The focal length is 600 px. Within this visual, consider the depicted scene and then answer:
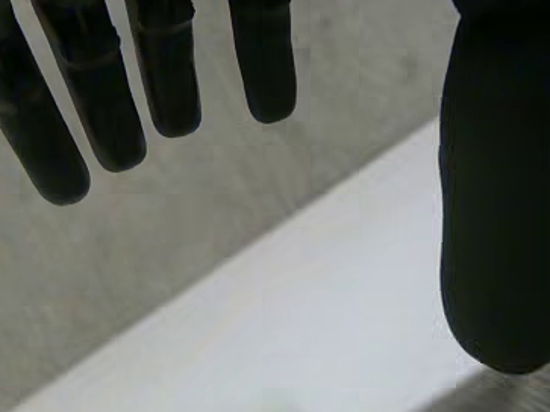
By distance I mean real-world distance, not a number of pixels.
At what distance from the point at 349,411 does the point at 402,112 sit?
1.593 feet

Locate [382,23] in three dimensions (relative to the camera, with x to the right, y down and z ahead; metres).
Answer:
(0.126, -0.212, 0.725)

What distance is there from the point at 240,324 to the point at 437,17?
0.466 metres

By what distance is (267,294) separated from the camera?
0.540 metres

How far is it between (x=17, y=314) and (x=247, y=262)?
0.247 metres

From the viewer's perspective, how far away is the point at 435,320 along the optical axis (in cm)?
37.6

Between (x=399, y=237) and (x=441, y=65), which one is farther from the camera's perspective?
(x=441, y=65)

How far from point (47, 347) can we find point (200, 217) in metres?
0.217

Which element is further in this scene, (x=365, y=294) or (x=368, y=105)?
(x=368, y=105)

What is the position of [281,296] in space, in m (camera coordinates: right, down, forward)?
(0.005, 0.081, 0.526)

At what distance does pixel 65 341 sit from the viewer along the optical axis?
62.5 centimetres

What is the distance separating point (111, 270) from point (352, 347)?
13.17 inches

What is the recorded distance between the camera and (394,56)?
0.736 metres

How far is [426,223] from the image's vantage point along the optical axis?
50.6 cm

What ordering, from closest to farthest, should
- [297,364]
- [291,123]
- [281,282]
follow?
[297,364]
[281,282]
[291,123]

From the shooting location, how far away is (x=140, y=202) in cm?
64.1

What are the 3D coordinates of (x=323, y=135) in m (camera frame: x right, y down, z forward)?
(0.057, -0.081, 0.713)

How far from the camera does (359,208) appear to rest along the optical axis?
0.620 m

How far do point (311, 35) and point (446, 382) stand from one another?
0.476 meters

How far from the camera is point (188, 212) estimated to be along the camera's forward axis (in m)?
0.662

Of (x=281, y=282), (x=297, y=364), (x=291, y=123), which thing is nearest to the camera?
(x=297, y=364)

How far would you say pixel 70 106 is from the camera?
60.7 cm

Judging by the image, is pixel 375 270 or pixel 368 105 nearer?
pixel 375 270
